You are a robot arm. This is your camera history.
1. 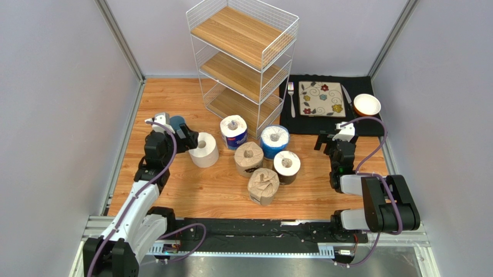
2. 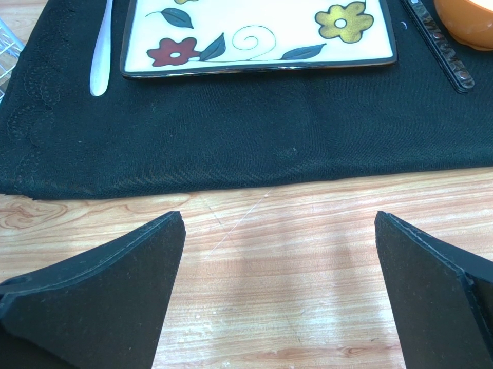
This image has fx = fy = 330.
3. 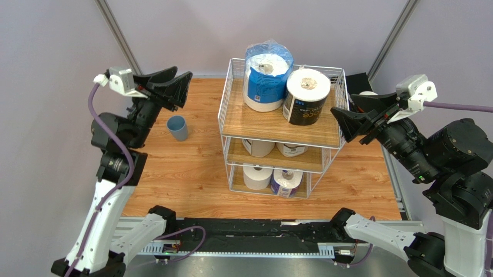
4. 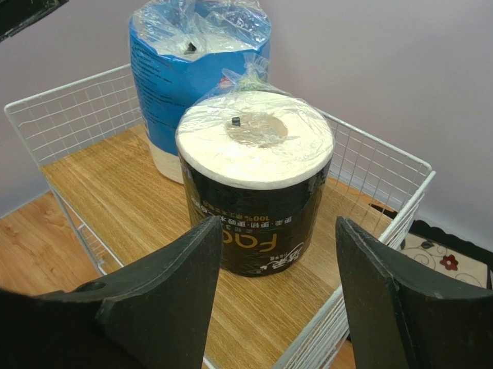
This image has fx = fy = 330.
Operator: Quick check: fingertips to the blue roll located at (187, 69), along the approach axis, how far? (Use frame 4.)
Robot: 4.8 in
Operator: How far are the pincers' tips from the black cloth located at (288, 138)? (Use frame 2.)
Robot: 3.8 in
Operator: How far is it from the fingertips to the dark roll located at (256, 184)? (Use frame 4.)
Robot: 1.6 in
